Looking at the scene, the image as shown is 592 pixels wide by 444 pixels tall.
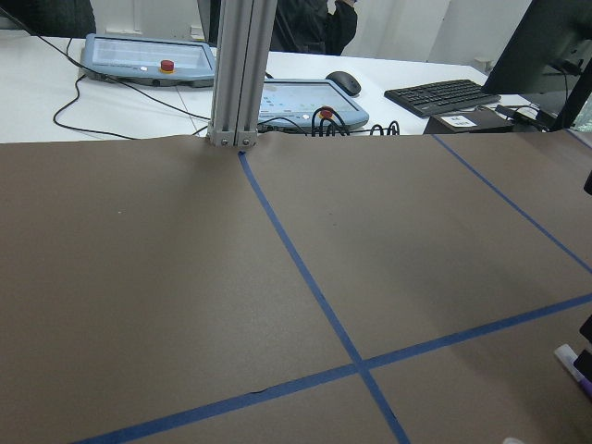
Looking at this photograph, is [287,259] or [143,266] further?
[287,259]

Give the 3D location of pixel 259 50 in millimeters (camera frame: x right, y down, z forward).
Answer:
(-47, -221, 548)

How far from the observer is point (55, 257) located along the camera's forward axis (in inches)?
16.13

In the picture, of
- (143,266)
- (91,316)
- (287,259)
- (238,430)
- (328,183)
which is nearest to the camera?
(238,430)

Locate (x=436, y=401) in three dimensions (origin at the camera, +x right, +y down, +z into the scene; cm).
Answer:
(12.2, 15.5, 37.3)

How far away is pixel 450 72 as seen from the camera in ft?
5.030

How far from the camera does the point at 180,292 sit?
40.7cm

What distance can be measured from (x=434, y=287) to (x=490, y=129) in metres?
0.679

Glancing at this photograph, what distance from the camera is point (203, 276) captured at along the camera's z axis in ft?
1.408

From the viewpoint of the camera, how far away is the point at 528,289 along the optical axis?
518mm

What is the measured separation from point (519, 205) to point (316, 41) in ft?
3.911

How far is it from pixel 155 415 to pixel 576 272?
542mm

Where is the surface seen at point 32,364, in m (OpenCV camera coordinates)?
(-0.201, 0.108, 0.326)

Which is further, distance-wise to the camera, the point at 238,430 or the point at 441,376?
the point at 441,376

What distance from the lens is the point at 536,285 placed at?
528 mm

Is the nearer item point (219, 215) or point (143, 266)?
point (143, 266)

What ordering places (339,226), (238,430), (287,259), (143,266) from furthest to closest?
1. (339,226)
2. (287,259)
3. (143,266)
4. (238,430)

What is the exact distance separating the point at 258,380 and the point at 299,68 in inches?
41.91

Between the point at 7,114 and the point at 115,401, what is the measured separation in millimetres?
680

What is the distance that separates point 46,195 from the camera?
1.546 feet

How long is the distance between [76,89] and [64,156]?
44.2 centimetres

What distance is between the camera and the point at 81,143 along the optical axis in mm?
558

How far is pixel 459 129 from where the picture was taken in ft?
3.169
